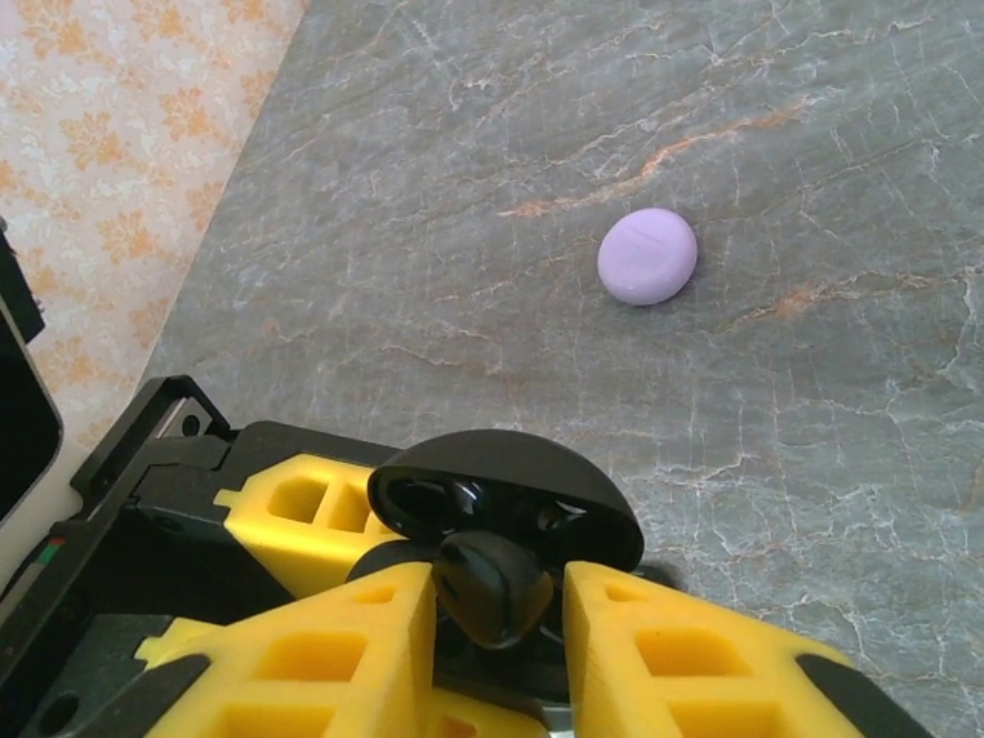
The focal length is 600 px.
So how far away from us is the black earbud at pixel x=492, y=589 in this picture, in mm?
Close to 87 millimetres.
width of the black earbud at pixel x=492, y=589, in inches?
roughly 0.7 inches
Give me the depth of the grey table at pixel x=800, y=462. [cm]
24.6 centimetres, roughly.
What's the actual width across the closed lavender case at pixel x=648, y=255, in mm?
Looks like 49 millimetres.
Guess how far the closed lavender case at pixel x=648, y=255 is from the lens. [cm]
It's roughly 29.0 centimetres from the lens.
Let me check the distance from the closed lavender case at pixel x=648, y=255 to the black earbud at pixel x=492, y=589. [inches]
Roughly 9.1 inches.
